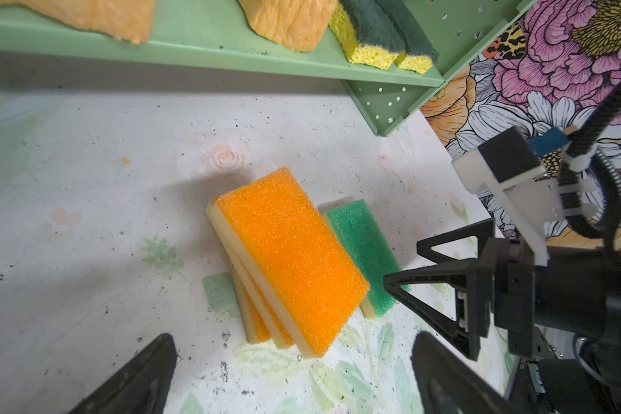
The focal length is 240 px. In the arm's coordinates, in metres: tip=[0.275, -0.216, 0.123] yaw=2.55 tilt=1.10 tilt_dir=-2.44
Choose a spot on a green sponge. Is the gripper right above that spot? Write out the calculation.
Green sponge: pixel (351, 220)
Where the gripper would land: (218, 363)
Error right in the image ≈ 0.127 m
Error up in the image ≈ 0.135 m
Image right, in the arm's axes = (cos(yaw), sin(yaw)) = (cos(2.55), sin(2.55)) = (-0.830, 0.558)
Image up, in the arm's axes = (-sin(yaw), cos(yaw)) = (-0.558, -0.830)
Move = error right × image right + error up × image up = 0.127 × (-0.830, 0.558) + 0.135 × (-0.558, -0.830) = (-0.181, -0.041) m
Goal = tip + move = (0.275, -0.216) + (-0.181, -0.041) = (0.094, -0.257) m
Distance to move = √((-0.181)² + (-0.041)²) = 0.186 m
Lined up (within 0.02 m)? 0.186 ≥ 0.02, so no
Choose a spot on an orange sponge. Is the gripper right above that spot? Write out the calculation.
Orange sponge: pixel (254, 328)
Where the gripper would land: (218, 363)
Error right in the image ≈ 0.019 m
Error up in the image ≈ 0.020 m
Image right, in the arm's axes = (cos(yaw), sin(yaw)) = (cos(2.55), sin(2.55)) = (-0.830, 0.558)
Image up, in the arm's axes = (-sin(yaw), cos(yaw)) = (-0.558, -0.830)
Move = error right × image right + error up × image up = 0.019 × (-0.830, 0.558) + 0.020 × (-0.558, -0.830) = (-0.027, -0.006) m
Goal = tip + move = (0.275, -0.216) + (-0.027, -0.006) = (0.248, -0.222) m
Distance to move = √((-0.027)² + (-0.006)²) = 0.028 m
Lined up (within 0.02 m)? 0.028 ≥ 0.02, so no
